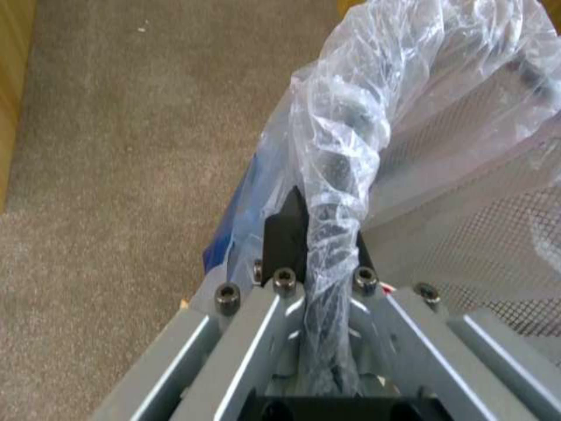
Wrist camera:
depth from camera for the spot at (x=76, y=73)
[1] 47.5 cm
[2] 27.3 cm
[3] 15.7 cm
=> [1] 47.5 cm
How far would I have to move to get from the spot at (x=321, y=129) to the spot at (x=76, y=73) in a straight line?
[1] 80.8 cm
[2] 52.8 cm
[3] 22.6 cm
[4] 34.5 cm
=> [2] 52.8 cm
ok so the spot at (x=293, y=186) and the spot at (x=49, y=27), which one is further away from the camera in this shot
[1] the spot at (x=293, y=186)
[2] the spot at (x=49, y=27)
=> [2] the spot at (x=49, y=27)
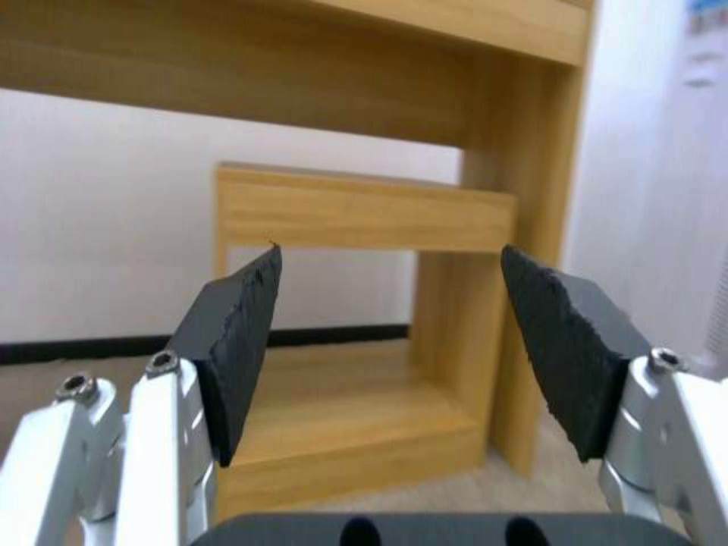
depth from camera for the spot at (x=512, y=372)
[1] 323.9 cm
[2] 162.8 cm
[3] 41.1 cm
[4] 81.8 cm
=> [4] 81.8 cm
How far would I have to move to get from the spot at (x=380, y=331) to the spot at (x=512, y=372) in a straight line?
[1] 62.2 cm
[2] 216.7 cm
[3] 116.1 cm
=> [1] 62.2 cm
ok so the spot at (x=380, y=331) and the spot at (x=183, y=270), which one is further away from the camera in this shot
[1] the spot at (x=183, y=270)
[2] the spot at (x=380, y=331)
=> [2] the spot at (x=380, y=331)
